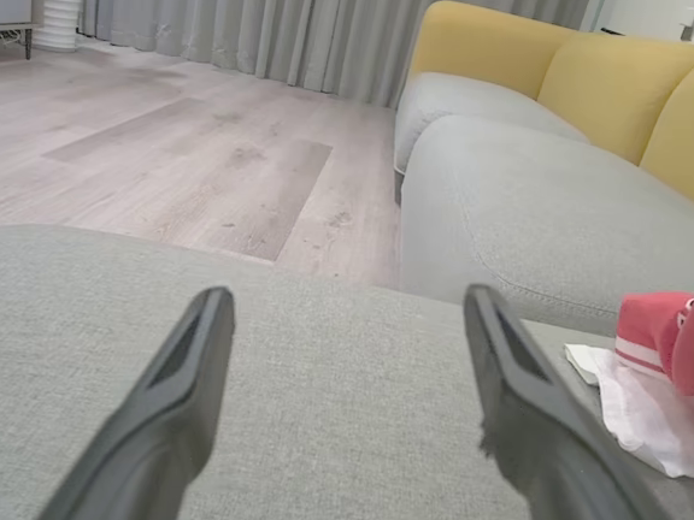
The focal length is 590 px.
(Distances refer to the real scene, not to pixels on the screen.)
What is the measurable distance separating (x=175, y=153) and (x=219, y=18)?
6.444 feet

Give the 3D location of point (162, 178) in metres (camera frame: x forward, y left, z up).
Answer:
(1.603, 0.502, 0.221)

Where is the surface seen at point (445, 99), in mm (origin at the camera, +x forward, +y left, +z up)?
(1902, -317, 518)

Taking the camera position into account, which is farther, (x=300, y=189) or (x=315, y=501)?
(x=300, y=189)

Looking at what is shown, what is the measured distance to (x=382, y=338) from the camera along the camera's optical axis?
0.368m

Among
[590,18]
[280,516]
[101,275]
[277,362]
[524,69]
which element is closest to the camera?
[280,516]

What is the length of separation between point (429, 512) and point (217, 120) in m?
2.230

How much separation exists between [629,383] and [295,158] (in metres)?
1.792

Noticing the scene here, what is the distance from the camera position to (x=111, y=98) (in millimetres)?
2296

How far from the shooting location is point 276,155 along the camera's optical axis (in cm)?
205.0

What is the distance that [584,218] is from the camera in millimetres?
795

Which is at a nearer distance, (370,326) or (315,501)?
(315,501)

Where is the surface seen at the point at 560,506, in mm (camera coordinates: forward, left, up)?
(73, -27, -31)

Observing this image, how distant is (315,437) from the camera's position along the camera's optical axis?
271 mm

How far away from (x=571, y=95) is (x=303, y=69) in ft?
5.951

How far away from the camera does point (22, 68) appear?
7.988ft

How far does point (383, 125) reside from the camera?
2947 mm

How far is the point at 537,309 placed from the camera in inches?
24.71

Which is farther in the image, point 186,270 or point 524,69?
point 524,69

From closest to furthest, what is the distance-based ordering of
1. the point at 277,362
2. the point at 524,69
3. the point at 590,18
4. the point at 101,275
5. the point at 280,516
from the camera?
the point at 280,516 < the point at 277,362 < the point at 101,275 < the point at 524,69 < the point at 590,18

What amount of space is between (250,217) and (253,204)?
3.86 inches

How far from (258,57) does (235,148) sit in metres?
1.716

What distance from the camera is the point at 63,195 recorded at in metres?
1.367
